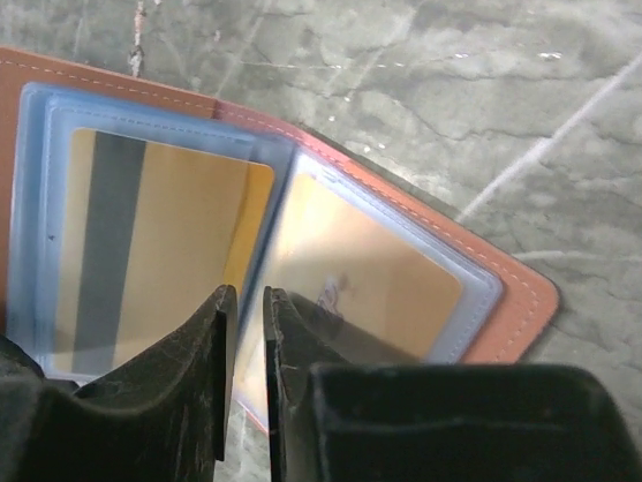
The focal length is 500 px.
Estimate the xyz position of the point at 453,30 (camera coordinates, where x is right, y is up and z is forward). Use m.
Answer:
(0.028, 0.045, 0.109)

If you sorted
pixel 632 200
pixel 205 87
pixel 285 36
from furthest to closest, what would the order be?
pixel 205 87 > pixel 285 36 > pixel 632 200

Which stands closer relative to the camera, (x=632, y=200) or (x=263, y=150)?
(x=632, y=200)

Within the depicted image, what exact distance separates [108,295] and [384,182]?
0.087m

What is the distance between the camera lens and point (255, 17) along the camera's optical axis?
0.453 feet

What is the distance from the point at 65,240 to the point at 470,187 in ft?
0.354

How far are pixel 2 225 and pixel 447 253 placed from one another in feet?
0.386

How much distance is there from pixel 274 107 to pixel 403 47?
42 millimetres

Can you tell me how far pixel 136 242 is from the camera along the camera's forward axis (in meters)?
0.139

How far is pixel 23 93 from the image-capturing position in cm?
11.7

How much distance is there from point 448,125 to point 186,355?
0.247ft

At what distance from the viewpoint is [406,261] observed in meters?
0.126

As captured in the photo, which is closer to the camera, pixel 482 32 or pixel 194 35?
pixel 482 32

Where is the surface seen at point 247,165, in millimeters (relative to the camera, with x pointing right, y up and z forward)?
(-21, 21, 137)

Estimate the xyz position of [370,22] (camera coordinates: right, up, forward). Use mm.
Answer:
(11, 52, 120)

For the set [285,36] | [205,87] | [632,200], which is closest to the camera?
[632,200]

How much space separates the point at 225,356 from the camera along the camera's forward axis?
0.409 ft

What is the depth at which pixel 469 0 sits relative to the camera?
0.106 meters

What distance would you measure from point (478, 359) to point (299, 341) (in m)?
0.047

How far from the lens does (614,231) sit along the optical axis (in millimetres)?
102

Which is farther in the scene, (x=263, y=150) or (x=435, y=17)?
(x=263, y=150)

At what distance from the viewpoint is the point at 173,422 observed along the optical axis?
61 millimetres

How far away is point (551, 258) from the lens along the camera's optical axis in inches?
4.34
